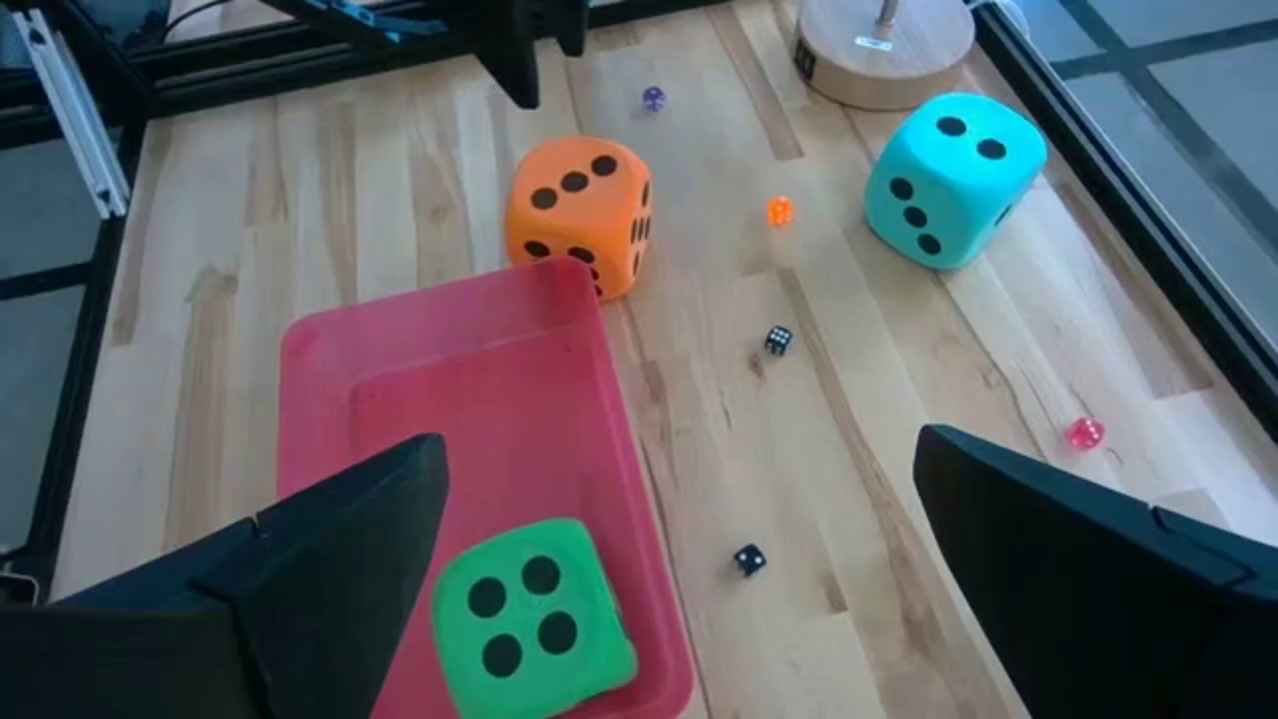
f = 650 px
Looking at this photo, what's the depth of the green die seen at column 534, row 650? 0.278 meters
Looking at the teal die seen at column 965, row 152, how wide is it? 0.082 meters
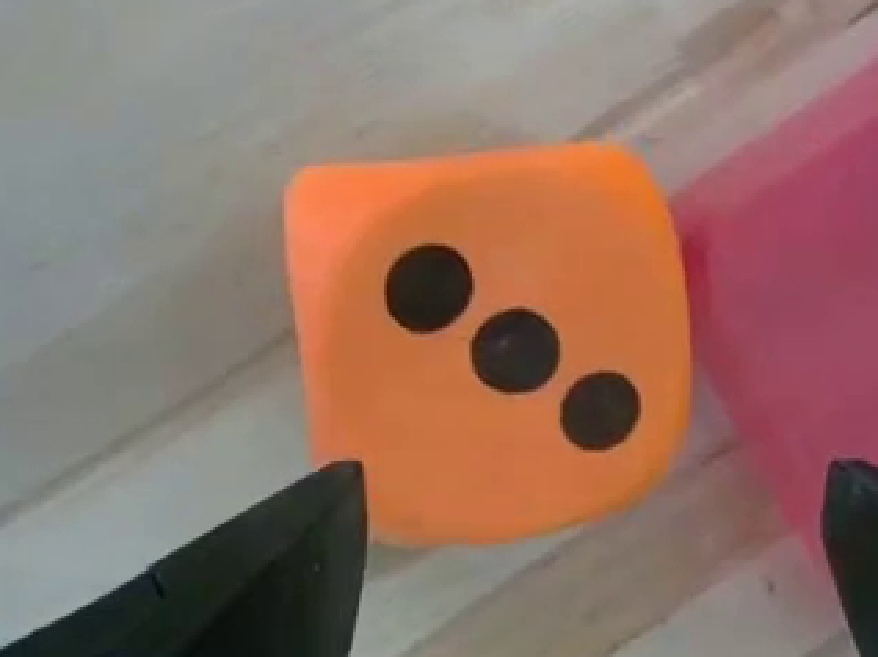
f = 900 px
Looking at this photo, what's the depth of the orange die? 0.174 meters
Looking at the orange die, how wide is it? 0.077 meters
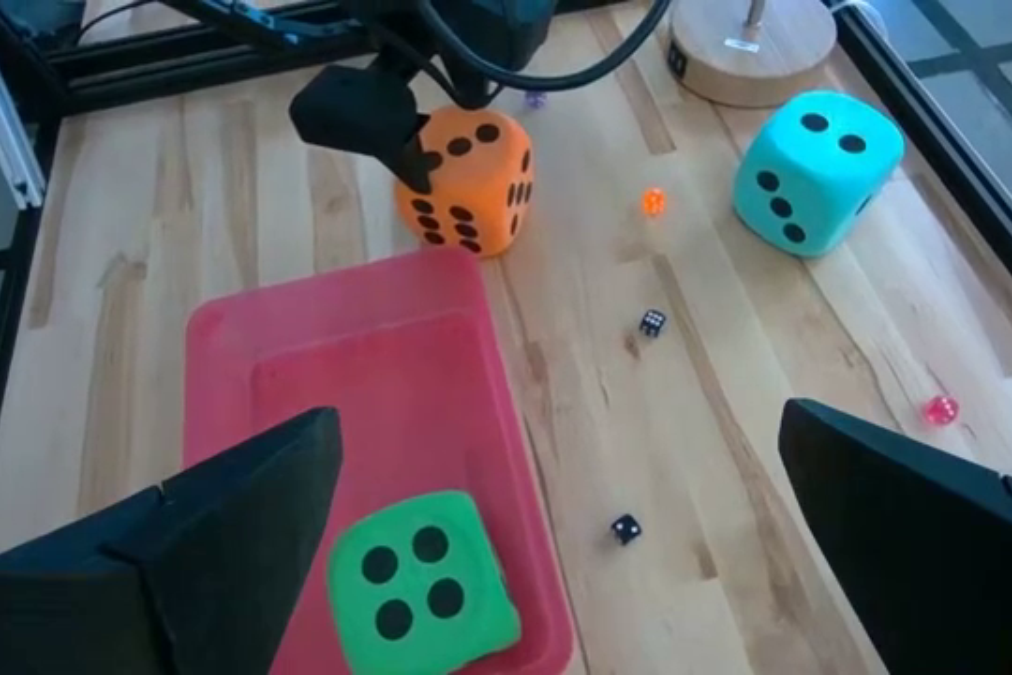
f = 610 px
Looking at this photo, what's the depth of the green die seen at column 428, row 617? 0.277 meters
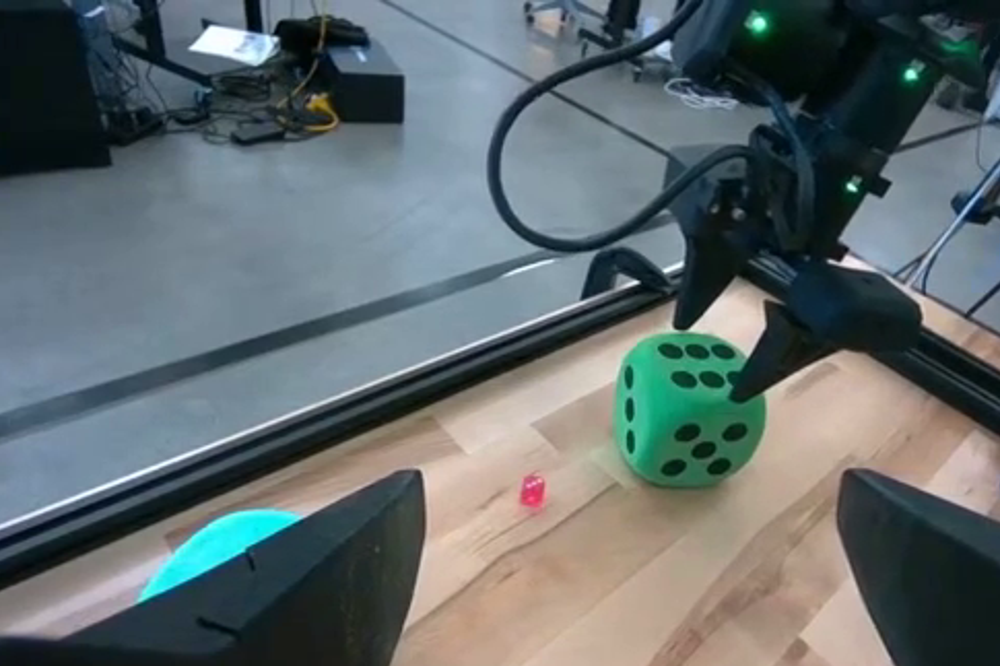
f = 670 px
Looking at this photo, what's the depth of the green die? 0.425 meters
